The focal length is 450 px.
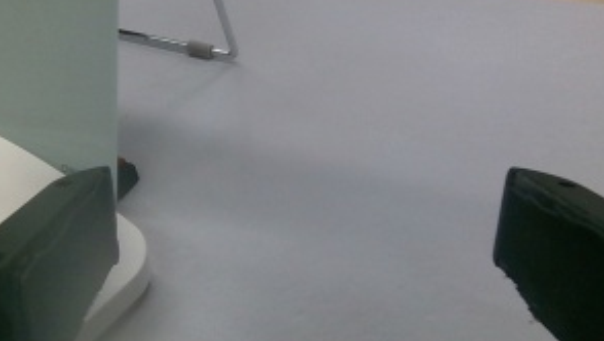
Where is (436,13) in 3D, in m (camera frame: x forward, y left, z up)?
(0.354, -0.104, 0.123)

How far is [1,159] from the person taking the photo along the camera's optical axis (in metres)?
0.180

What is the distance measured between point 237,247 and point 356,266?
0.048 m

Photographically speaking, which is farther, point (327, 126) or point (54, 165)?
point (327, 126)

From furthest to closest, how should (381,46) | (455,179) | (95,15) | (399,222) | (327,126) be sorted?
(381,46) → (327,126) → (455,179) → (399,222) → (95,15)

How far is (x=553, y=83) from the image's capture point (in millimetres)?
280

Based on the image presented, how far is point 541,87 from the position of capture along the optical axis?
0.908ft

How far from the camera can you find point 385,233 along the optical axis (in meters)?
0.190

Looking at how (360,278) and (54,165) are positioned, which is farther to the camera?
(54,165)

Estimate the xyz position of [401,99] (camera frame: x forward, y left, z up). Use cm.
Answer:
(26.6, -5.8, 4.2)

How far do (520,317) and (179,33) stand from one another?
28.7 centimetres

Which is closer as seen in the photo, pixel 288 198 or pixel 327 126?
pixel 288 198

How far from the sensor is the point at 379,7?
36.3 centimetres

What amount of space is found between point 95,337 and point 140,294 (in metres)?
0.019

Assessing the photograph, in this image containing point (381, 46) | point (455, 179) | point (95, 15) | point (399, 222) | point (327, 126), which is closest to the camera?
point (95, 15)

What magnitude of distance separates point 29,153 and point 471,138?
0.213 metres

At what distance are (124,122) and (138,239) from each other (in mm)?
113

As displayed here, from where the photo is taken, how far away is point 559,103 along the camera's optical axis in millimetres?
264

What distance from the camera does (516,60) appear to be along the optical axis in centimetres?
30.0

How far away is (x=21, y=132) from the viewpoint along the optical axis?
0.200 meters

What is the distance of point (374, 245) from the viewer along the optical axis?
0.606 ft

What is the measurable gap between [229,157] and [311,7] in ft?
0.639

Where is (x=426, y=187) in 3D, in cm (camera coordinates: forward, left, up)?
(21.1, -5.6, -0.8)
